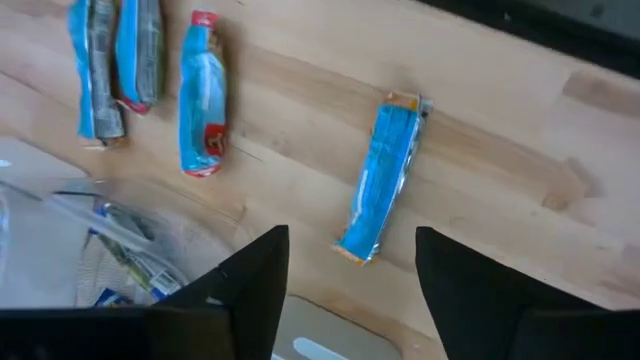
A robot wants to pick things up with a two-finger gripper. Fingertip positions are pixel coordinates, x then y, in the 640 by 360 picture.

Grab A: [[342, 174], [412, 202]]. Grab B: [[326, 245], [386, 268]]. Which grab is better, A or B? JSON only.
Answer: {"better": "A", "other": "slips"}

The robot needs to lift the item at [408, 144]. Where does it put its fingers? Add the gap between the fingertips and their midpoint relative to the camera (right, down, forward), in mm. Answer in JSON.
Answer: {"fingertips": [[348, 167], [414, 189]], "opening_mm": 53, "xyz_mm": [44, -3, 247]}

